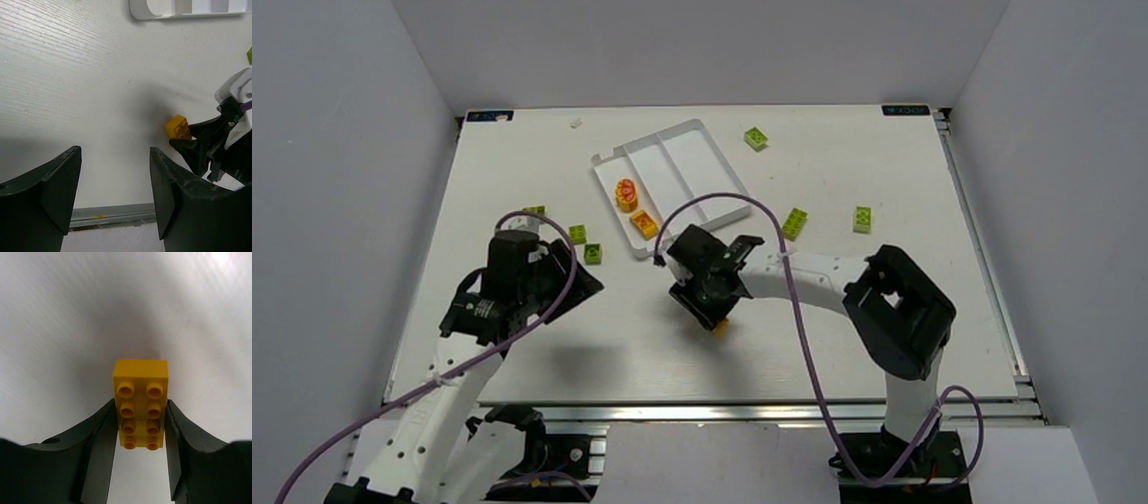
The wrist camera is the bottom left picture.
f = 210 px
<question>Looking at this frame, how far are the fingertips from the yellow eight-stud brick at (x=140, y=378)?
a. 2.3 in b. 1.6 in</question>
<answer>b</answer>
